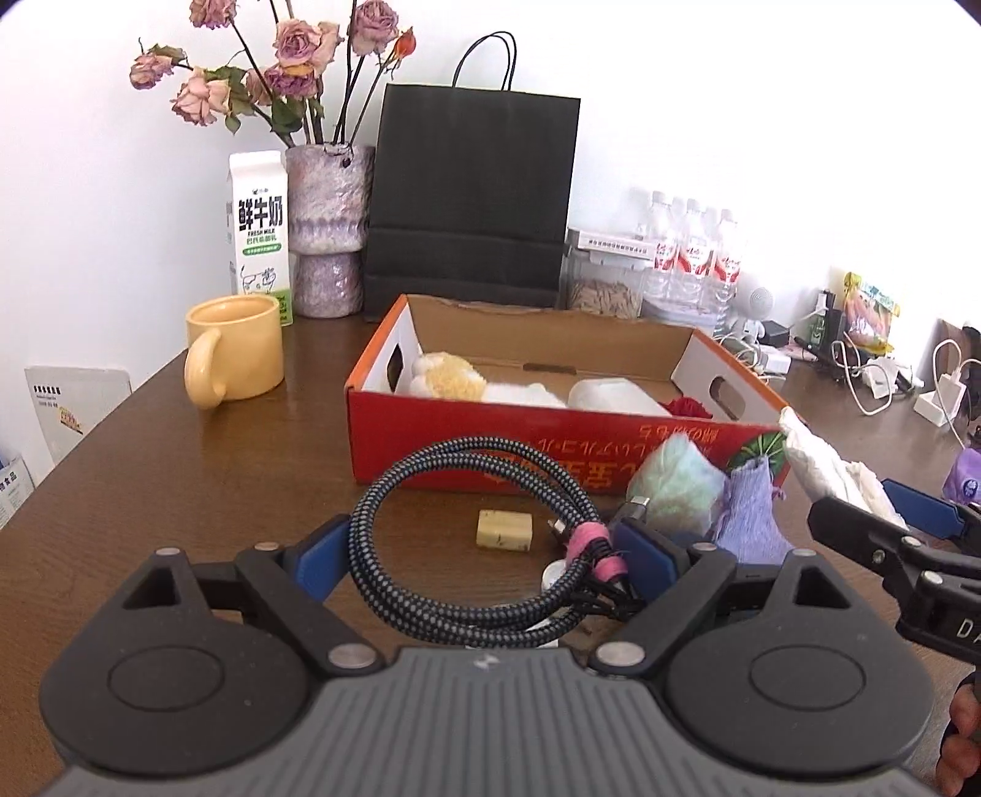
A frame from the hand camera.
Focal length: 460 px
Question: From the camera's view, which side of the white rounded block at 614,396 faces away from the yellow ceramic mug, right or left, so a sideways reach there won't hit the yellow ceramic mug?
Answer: right

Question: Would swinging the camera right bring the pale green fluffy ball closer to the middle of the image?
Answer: yes

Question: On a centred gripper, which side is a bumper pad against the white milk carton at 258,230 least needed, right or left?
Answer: right

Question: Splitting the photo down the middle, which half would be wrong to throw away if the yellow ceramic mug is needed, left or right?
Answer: left

